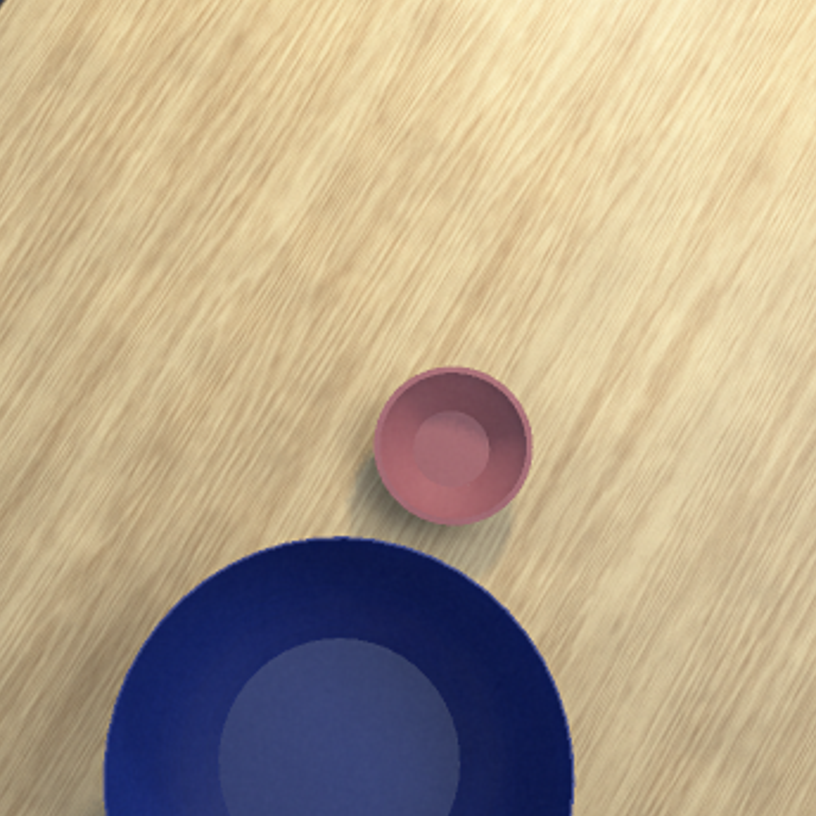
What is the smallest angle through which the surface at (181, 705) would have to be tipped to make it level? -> 49°
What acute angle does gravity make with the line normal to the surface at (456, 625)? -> 54°
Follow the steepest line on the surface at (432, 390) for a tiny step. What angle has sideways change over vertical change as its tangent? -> 42°
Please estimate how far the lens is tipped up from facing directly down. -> 7°
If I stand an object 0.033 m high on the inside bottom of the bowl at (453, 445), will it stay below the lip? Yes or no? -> No
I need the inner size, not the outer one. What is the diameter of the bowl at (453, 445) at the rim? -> 0.077 m
